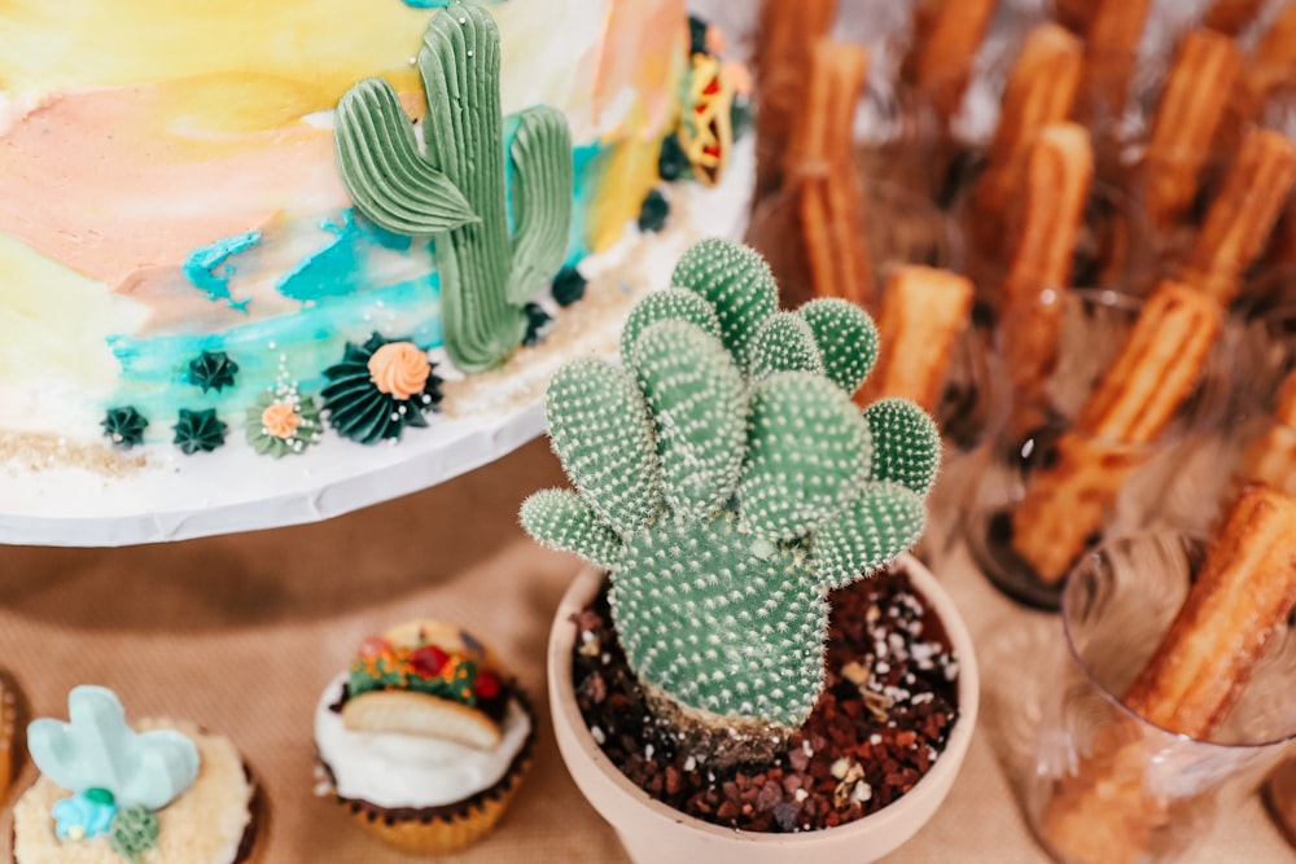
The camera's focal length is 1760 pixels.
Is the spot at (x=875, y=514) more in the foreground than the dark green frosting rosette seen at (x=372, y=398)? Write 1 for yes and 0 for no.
1
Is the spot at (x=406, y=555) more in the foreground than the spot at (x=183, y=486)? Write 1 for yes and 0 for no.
0
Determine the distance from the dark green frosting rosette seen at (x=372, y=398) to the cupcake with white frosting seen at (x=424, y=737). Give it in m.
0.077 m
